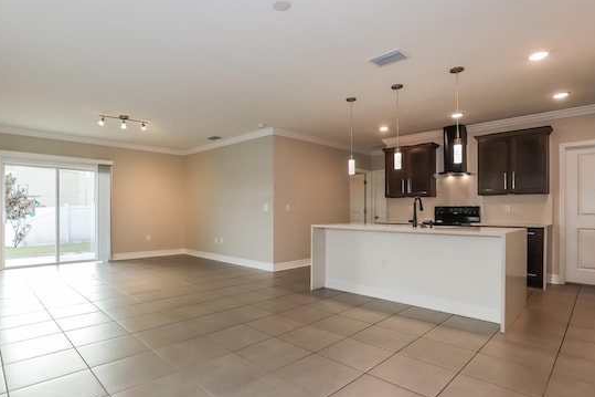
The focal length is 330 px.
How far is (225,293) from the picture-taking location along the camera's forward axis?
4491mm

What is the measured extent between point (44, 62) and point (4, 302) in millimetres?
2938

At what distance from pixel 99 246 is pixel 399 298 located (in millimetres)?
6295

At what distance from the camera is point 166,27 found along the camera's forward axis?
2.77m

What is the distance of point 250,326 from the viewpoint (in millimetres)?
3235

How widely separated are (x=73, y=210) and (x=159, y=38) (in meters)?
5.61

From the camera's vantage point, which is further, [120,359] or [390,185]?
[390,185]

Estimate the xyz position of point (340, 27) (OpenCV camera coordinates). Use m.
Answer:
(0.35, -1.43, 2.86)

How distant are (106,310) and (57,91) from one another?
2867 mm

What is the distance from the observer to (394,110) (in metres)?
5.22

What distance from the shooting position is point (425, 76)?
3.96 m

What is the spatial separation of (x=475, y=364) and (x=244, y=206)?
503cm

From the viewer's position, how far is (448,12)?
2.72 meters

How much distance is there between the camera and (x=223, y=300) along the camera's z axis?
4.17m

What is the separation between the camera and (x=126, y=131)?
6364 mm

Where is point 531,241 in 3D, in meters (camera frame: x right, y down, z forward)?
(3.58, 0.68, 5.32)

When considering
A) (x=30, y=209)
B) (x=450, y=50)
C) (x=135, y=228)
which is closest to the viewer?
(x=450, y=50)

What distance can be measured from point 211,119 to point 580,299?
5.89 metres

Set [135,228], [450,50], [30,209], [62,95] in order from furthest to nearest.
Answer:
[135,228]
[30,209]
[62,95]
[450,50]

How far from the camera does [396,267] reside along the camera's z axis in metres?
4.21

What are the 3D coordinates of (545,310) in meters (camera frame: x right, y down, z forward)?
(2.89, 1.31, 4.01)

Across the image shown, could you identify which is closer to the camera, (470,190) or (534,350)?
(534,350)
